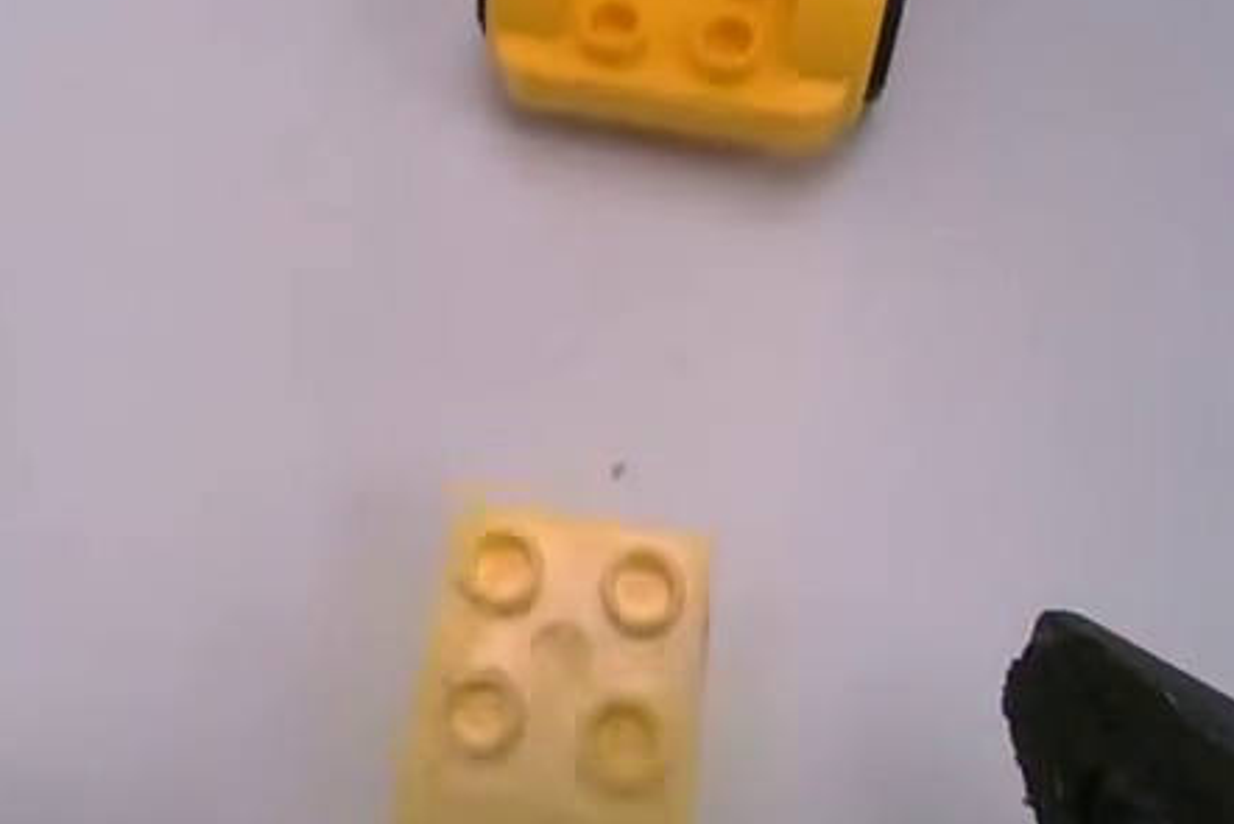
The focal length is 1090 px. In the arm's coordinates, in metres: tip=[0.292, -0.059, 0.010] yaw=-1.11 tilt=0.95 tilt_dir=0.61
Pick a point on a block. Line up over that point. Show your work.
Block: pixel (556, 713)
Where the gripper would land: (524, 708)
Gap right in the picture ≈ 0.004 m
Gap up in the picture ≈ -0.001 m
Picture right, in the arm's axes = (cos(yaw), sin(yaw)) = (cos(-1.11), sin(-1.11)) = (0.445, -0.896)
Picture up, in the arm's axes = (-sin(yaw), cos(yaw)) = (0.896, 0.445)
Move = gap right × picture right + gap up × picture up = 0.004 × (0.445, -0.896) + (-0.001) × (0.896, 0.445) = (0.001, -0.004) m
New position = tip + move = (0.292, -0.059) + (0.001, -0.004) = (0.293, -0.063) m
Distance to move = √(0.001² + (-0.004)²) = 0.004 m
Already lined up (within 0.02 m)? 0.004 < 0.02, so yes
